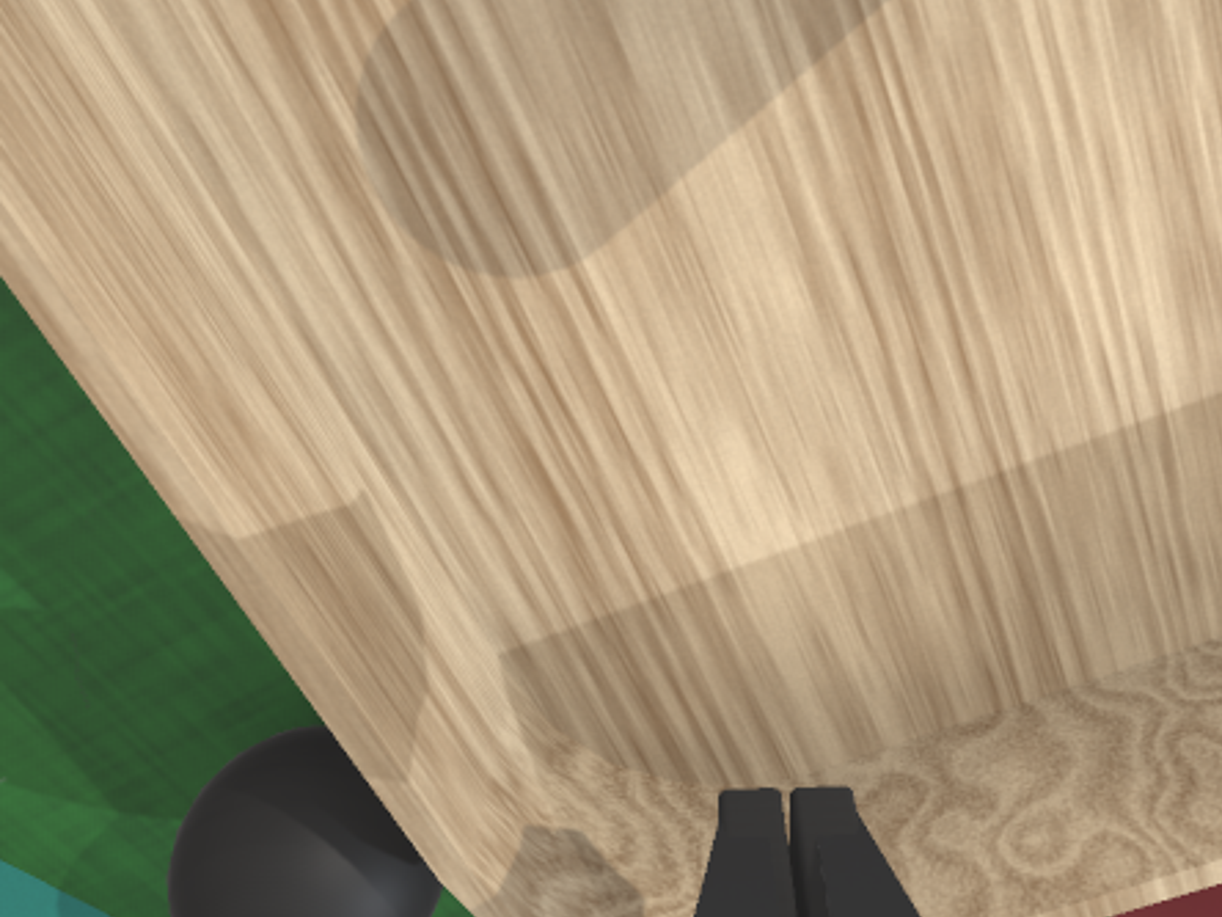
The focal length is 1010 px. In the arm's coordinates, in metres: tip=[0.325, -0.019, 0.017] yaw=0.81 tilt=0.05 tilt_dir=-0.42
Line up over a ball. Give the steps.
Ball: pixel (295, 863)
Where the gripper would land: (754, 616)
Offset right in the picture ≈ -0.064 m
Offset up in the picture ≈ -0.017 m
Picture right, in the arm's axes = (cos(yaw), sin(yaw)) = (cos(0.81), sin(0.81)) = (0.689, 0.724)
Picture up, in the arm's axes = (-sin(yaw), cos(yaw)) = (-0.724, 0.689)
Move = offset right × picture right + offset up × picture up = -0.064 × (0.689, 0.724) + (-0.017) × (-0.724, 0.689) = (-0.032, -0.058) m
Target = tip + move = (0.325, -0.019) + (-0.032, -0.058) = (0.293, -0.077) m
Distance to move = √((-0.032)² + (-0.058)²) = 0.066 m
Lined up before the move (within 0.02 m)? 0.066 ≥ 0.02, so no
